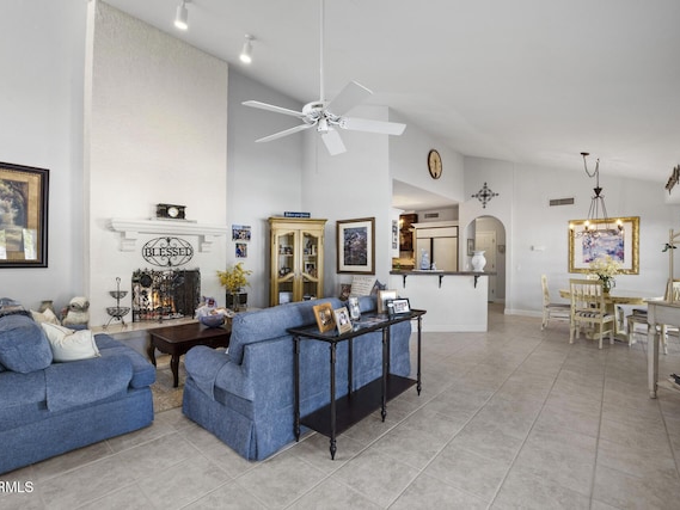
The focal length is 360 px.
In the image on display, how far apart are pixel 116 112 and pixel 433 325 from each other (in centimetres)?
549

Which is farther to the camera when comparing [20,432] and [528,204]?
[528,204]

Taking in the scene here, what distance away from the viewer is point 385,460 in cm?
234

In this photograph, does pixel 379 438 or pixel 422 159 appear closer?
pixel 379 438

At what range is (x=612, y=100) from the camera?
3765 mm

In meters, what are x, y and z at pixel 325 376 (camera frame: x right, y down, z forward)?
(-0.11, 0.91, 2.71)

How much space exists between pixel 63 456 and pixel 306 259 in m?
4.48

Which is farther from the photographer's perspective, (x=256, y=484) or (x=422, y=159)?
(x=422, y=159)

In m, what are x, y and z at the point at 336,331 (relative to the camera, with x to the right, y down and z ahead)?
(-0.03, 0.50, 2.38)

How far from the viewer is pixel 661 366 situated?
4400 mm

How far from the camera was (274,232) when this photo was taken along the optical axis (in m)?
6.20

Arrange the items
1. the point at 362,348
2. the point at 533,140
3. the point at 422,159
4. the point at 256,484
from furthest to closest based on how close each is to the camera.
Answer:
the point at 422,159 → the point at 533,140 → the point at 362,348 → the point at 256,484

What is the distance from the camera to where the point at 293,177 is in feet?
22.7

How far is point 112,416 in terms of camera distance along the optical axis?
2517mm

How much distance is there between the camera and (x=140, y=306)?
4608 mm

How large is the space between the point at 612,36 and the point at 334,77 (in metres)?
3.15

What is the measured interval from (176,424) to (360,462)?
148cm

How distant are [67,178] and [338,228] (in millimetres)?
3944

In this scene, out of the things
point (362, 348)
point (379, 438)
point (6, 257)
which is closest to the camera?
point (379, 438)

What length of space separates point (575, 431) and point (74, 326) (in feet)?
15.8

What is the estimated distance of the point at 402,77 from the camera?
4588 mm

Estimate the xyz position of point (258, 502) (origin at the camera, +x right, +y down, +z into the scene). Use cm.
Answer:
(-43, 131, 192)

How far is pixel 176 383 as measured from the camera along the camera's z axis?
3532 mm
